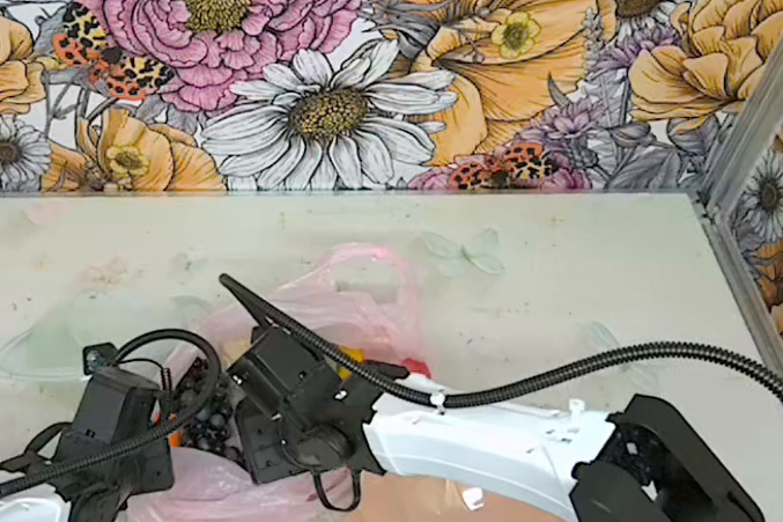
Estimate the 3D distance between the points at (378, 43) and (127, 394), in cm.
59.3
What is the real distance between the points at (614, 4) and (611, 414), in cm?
68.2
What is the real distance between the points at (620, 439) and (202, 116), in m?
0.77
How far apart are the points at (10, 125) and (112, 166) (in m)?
0.15
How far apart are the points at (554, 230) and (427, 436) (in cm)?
68.7
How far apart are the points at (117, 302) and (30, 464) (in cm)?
47.4
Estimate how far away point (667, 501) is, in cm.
55.3
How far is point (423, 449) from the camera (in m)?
0.63
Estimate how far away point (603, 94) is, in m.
1.16
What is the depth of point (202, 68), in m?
1.11
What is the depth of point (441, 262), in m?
1.18
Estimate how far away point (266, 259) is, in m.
1.18
